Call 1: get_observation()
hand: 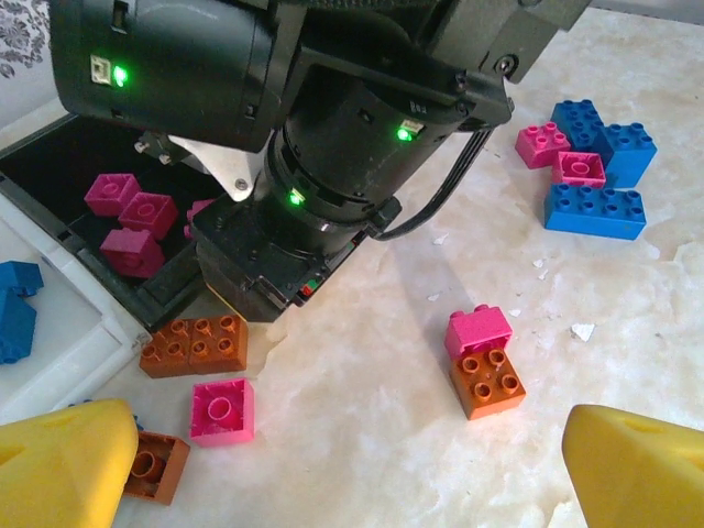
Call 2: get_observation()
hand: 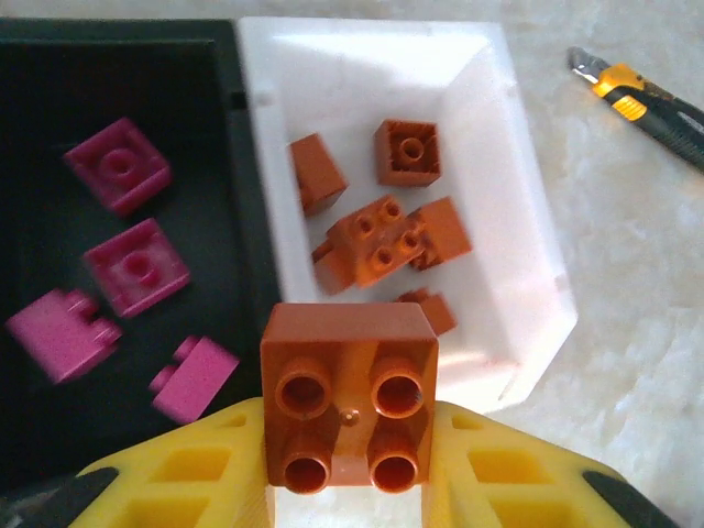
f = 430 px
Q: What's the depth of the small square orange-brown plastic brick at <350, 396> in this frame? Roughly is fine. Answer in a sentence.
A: Measured from the camera, the small square orange-brown plastic brick at <350, 396> is 79 mm away.
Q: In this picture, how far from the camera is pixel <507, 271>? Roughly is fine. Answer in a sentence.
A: The camera is separated from pixel <507, 271> by 208 mm.
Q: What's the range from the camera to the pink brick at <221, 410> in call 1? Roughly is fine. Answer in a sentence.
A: Relative to the camera, the pink brick at <221, 410> in call 1 sits at a depth of 248 mm.
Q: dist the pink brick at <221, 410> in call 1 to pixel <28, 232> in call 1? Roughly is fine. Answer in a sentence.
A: Pixel <28, 232> in call 1 lies at a distance from the pink brick at <221, 410> in call 1 of about 161 mm.
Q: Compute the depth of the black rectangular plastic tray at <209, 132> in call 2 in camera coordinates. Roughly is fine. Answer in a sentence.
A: The distance from the camera to the black rectangular plastic tray at <209, 132> in call 2 comes out to 225 mm.
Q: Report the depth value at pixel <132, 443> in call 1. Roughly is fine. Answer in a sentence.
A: The z-distance from the camera to pixel <132, 443> in call 1 is 94 mm.
